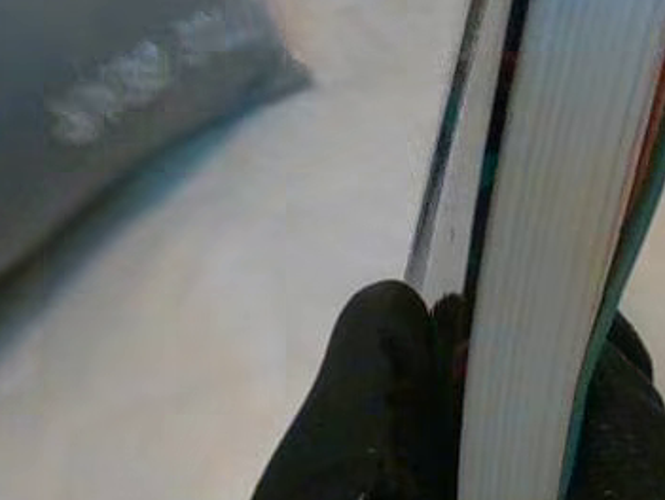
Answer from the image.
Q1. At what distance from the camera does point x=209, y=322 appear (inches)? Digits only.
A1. 13.6

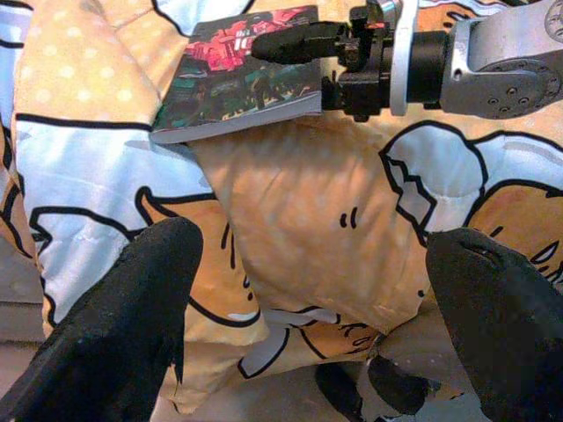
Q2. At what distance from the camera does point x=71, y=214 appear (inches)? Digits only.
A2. 11.0

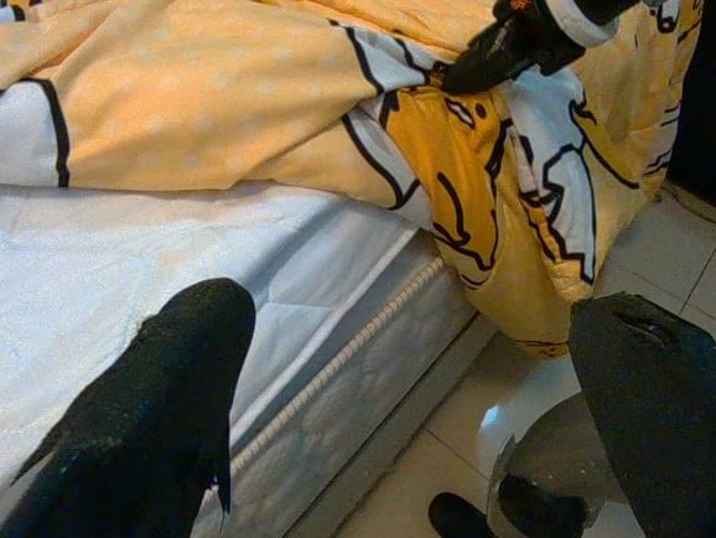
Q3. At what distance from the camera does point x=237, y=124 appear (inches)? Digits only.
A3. 11.9

